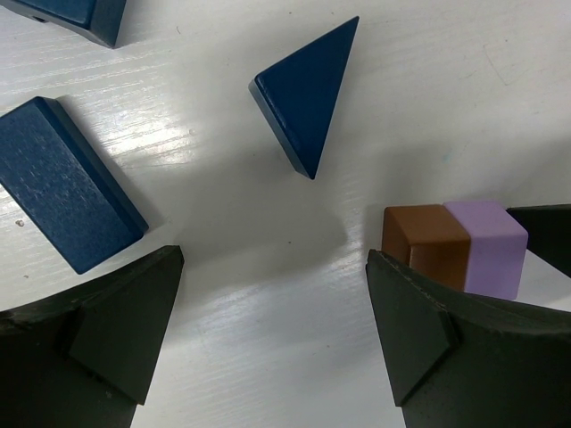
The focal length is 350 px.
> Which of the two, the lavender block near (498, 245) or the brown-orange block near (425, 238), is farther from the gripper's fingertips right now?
the lavender block
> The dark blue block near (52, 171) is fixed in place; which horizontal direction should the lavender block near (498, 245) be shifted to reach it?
left
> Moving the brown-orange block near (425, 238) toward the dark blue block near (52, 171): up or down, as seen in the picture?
up
